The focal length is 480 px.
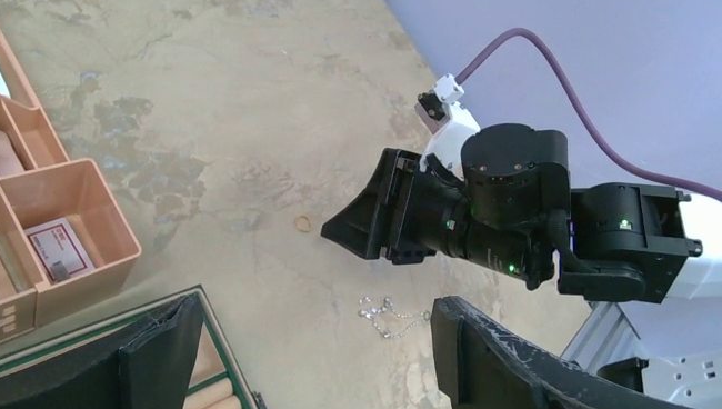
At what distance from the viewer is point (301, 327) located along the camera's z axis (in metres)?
0.47

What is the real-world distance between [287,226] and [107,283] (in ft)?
0.68

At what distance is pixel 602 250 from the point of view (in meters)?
0.32

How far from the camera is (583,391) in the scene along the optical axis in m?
0.08

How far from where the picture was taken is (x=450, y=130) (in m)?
0.41

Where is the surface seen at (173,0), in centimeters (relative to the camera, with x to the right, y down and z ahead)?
(-23.0, -24.9, 58.6)

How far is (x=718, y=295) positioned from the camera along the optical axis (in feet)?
1.08

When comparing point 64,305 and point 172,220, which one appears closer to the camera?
point 64,305

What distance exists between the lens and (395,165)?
405mm

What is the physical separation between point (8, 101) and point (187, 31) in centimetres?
25.7

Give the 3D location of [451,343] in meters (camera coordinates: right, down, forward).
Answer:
(0.025, 0.039, 0.131)

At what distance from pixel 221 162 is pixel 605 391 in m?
0.48

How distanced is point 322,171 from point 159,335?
1.589 feet

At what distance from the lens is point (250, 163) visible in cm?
53.5

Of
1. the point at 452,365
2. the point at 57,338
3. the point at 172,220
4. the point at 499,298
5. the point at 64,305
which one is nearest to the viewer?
the point at 452,365

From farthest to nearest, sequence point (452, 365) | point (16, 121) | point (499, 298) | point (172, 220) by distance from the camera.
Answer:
point (499, 298) > point (172, 220) > point (16, 121) > point (452, 365)

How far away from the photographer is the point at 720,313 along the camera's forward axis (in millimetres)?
711

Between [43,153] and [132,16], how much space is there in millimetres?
230

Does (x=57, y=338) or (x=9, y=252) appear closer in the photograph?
(x=57, y=338)

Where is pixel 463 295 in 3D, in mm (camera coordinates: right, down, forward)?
(135, 119, 627)

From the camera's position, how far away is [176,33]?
1.849 feet

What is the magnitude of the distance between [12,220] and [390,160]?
10.95 inches

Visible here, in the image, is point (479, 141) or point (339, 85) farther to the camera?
point (339, 85)
